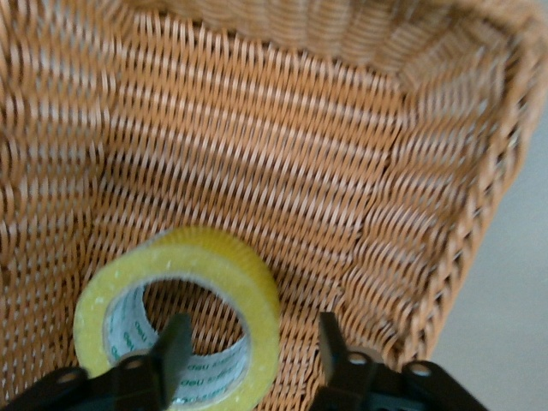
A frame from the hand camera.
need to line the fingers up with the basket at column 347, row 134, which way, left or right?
right
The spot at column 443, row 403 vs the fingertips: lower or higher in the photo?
lower
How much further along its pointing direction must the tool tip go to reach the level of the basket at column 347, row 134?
~48mm
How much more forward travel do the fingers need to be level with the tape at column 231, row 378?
~22mm
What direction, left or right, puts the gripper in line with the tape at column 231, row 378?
left
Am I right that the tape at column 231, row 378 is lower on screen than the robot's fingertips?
yes
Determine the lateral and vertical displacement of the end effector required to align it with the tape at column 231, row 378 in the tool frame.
left 15mm, then down 42mm
